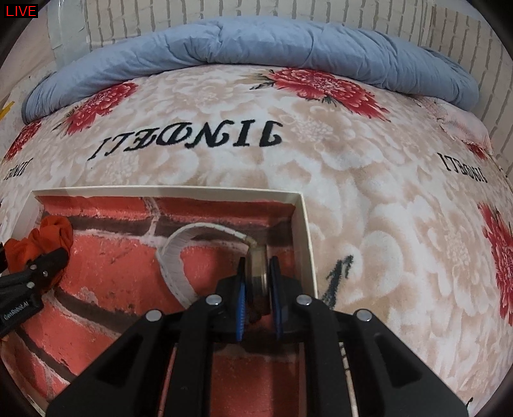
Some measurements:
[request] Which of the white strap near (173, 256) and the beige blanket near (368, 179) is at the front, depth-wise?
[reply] The white strap.
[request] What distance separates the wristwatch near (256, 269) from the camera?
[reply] 3.6 in.
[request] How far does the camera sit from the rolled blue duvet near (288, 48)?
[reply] 14.8 in.
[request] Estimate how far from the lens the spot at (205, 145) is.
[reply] 8.4 in.
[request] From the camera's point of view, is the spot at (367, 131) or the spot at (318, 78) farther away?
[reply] The spot at (318, 78).
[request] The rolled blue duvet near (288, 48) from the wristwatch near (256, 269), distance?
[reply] 21.0 in.
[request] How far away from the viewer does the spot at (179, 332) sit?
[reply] 2.4 in.
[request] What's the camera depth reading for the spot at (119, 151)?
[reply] 8.2 in.
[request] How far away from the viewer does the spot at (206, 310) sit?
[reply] 2.7 in.
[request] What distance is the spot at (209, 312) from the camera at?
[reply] 2.7 in.
